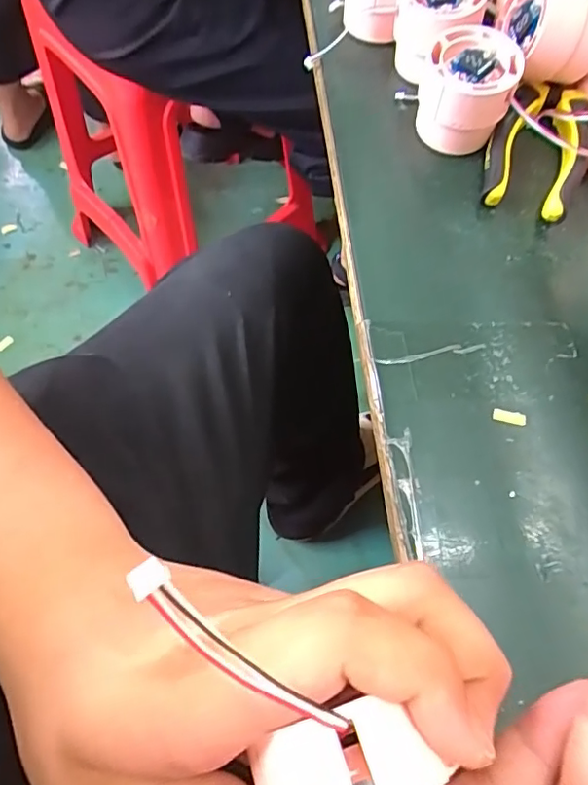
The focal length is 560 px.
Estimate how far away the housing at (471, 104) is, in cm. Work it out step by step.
Edge pixels: (491, 28), (439, 153)
Physical size ≈ 7.9 cm
Apparent size = √((491 − 439)² + (153 − 28)²) = 135 px
Distance = focal length × physical size ÷ apparent size = 560 × 7.9 ÷ 135 = 32.8 cm
